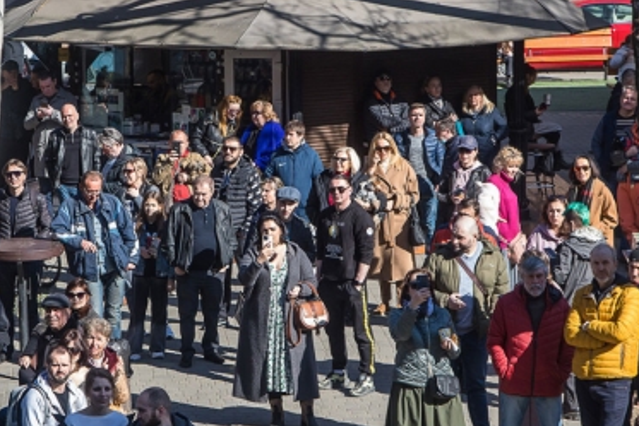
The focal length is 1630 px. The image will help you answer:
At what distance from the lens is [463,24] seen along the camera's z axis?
20.5 metres

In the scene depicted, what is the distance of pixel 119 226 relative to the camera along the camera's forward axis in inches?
577

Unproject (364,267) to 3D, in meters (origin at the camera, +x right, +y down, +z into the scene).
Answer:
(0.38, 0.47, 14.08)

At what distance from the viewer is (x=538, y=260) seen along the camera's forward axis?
38.0ft

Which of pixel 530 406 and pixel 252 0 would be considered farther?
pixel 252 0

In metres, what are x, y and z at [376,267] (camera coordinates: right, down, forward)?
(0.56, 0.55, 16.43)

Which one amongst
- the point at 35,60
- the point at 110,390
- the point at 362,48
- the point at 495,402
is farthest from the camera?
the point at 35,60

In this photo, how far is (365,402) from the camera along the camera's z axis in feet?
46.1

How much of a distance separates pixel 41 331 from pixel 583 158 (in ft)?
18.9

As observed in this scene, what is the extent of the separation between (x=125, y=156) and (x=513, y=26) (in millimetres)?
6133

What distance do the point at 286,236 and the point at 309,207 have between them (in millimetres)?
2489

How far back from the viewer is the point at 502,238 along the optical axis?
50.1 feet

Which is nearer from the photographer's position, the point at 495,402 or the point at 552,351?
the point at 552,351

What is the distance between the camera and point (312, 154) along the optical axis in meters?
16.9

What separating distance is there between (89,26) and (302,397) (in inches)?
358

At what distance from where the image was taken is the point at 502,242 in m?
15.2

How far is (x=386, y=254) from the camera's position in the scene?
1614 centimetres

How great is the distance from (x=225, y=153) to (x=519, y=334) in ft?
17.8

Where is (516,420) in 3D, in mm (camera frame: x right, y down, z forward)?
(1387, 1466, 11692)

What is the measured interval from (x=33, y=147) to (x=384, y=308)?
13.6 ft

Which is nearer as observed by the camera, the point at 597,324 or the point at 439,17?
the point at 597,324

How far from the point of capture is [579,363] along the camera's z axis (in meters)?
11.2

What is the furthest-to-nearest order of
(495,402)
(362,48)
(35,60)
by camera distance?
(35,60), (362,48), (495,402)
